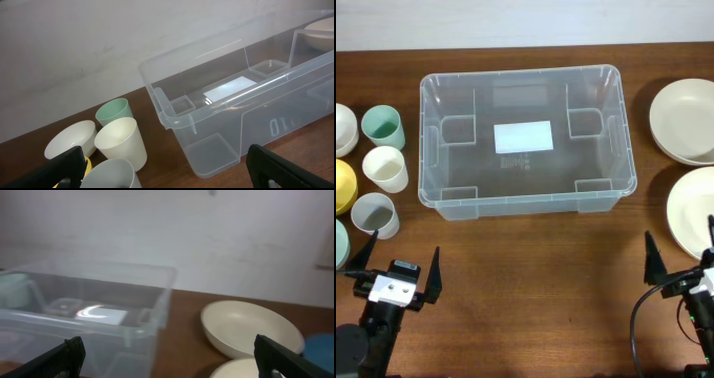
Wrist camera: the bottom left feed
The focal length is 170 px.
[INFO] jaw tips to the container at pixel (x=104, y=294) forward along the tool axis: 36.9 centimetres.
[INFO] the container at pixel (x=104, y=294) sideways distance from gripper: Left: 18.3 centimetres.
